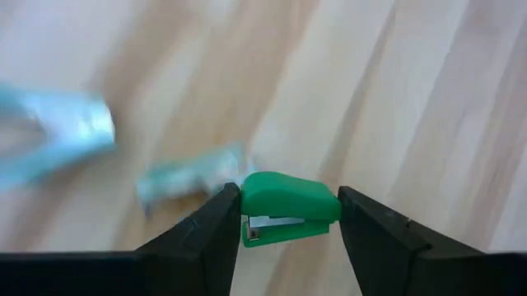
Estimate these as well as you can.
Which of these is closer to the viewer: the small green stapler or the wood table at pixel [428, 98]?

Should be the small green stapler.

Can you tell whether the small green stapler is broader than 0.04 m? Return a boolean.

False

How long is the small green stapler, measured along its longest visible side?

0.037 m or so.

